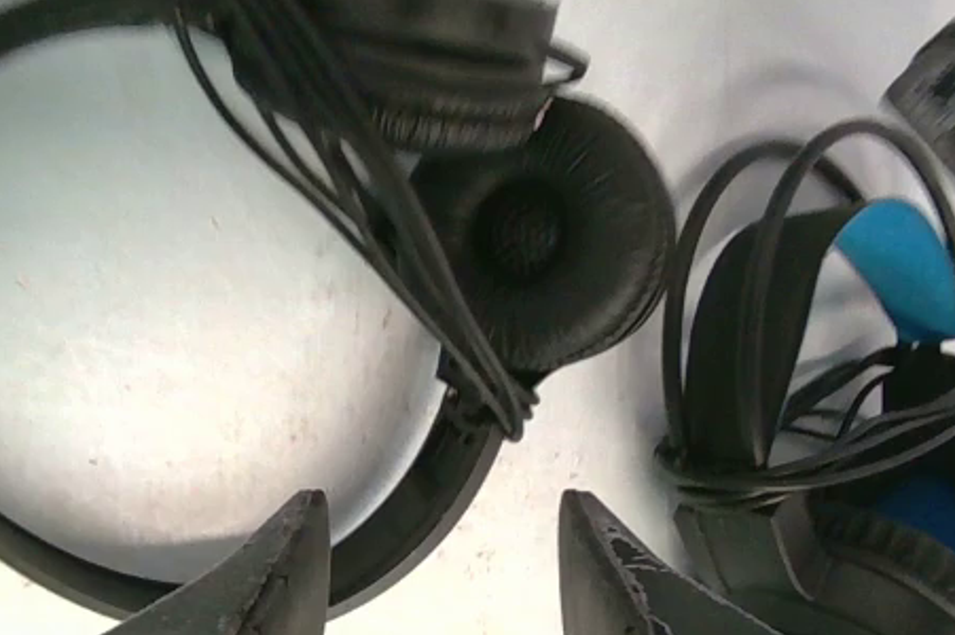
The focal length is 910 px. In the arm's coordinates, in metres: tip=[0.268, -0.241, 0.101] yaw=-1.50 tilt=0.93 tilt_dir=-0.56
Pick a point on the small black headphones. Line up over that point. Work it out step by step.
Small black headphones: at (886, 545)
Going straight down, the gripper lands at: (205, 421)
Error right in the image ≈ 0.200 m
Error up in the image ≈ -0.055 m
Image right, in the arm's axes = (cos(yaw), sin(yaw)) = (cos(-1.50), sin(-1.50)) = (0.071, -0.997)
Image up, in the arm's axes = (-sin(yaw), cos(yaw)) = (0.997, 0.071)
Move = error right * image right + error up * image up = 0.200 * (0.071, -0.997) + (-0.055) * (0.997, 0.071) = (-0.041, -0.203) m
Target = tip + move = (0.268, -0.241) + (-0.041, -0.203) = (0.227, -0.444) m
Distance to move = sqrt((-0.041)^2 + (-0.203)^2) = 0.207 m
Lined up to begin with (within 0.02 m)? 0.207 >= 0.02, so no
